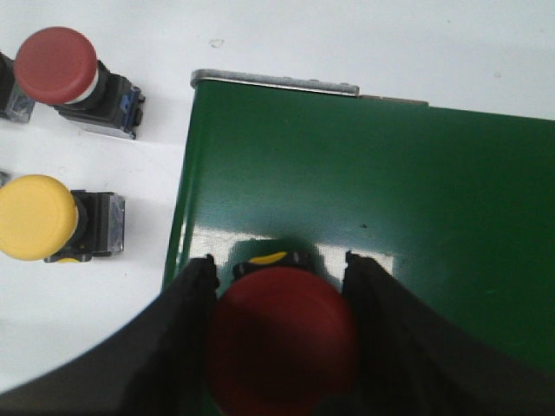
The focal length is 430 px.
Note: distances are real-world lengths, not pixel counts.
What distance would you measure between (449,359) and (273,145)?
145mm

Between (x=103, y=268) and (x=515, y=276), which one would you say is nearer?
(x=515, y=276)

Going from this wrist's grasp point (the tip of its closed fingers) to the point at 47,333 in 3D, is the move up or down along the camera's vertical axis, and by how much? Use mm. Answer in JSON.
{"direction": "down", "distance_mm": 51}

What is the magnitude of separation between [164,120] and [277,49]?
0.285 ft

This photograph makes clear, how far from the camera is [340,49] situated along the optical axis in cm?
28.1

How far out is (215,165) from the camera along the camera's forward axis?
199mm

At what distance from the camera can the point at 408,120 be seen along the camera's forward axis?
20.1 cm

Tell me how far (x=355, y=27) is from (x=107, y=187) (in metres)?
0.190

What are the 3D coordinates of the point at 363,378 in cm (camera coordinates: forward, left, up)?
(10.1, -2.0, -4.4)

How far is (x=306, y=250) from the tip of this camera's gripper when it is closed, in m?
0.078

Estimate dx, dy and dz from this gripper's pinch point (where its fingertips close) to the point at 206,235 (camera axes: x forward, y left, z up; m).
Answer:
(0.078, 0.032, 0.013)

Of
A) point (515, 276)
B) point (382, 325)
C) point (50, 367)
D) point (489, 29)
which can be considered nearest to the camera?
point (382, 325)

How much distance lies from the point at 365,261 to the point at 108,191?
0.667ft

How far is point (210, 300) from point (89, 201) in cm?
14.7

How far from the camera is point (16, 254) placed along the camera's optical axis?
188 mm

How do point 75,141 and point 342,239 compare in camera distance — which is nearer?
point 342,239

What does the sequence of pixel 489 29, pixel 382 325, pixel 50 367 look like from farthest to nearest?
pixel 489 29 > pixel 50 367 > pixel 382 325

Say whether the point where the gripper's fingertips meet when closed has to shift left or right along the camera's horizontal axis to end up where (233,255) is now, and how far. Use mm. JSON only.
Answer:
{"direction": "left", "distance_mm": 20}

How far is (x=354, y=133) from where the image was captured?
20.0 centimetres

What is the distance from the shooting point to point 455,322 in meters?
0.187

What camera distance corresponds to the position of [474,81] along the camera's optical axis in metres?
0.276

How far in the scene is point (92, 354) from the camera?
0.223 ft

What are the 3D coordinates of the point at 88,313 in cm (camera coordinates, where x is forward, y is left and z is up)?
(25.5, 11.2, -7.3)

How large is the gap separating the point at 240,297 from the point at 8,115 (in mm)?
227

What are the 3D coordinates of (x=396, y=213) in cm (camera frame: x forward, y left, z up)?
(19.5, -5.4, -1.1)

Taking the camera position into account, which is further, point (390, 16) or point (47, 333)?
point (390, 16)

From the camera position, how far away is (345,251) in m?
0.192
